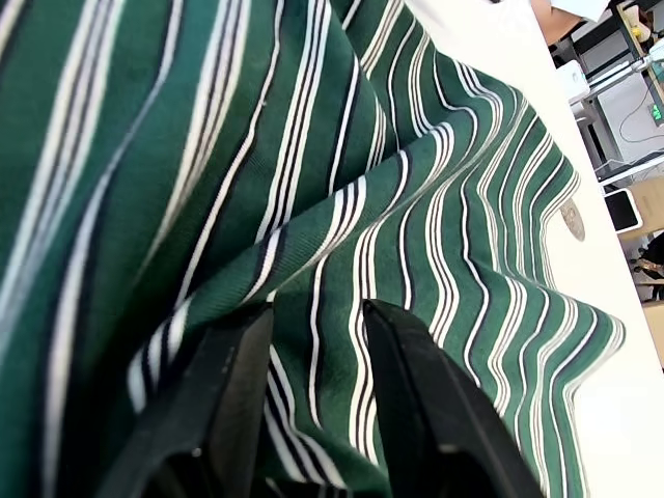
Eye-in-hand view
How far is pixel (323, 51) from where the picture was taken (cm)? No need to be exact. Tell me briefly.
About 13 centimetres.
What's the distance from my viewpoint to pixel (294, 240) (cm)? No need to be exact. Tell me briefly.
It's 9 centimetres away.
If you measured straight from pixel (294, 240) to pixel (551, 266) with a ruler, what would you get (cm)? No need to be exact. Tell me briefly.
~23 centimetres
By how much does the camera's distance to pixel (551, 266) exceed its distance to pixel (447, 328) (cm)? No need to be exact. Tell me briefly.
10 centimetres.
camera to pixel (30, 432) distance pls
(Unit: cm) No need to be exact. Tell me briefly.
7 centimetres, roughly.
